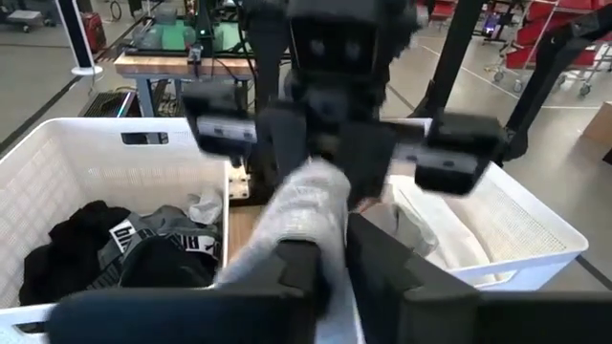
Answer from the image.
Out of the point at (x=402, y=206) and the grey garment near (x=305, y=227), which is closer in?
That's the grey garment near (x=305, y=227).

Can you tell how far the point at (x=382, y=50) is from the camera? In inches, please.
I'd estimate 6.4 in.

Depth to the point at (x=426, y=154), please. In inches, please.
It's 7.1 in away.

Depth reading at the point at (x=582, y=116)? In inches, please.
Maybe 151.9 in.

Please compare the point at (x=163, y=105) and the point at (x=541, y=180) and say which is nearer to the camera.
The closer one is the point at (x=163, y=105).

The point at (x=327, y=101) — depth? In inches, please.
It's 7.0 in away.

The point at (x=382, y=50) and the grey garment near (x=305, y=227): distance? In inches, please.
Best guess: 4.6 in.

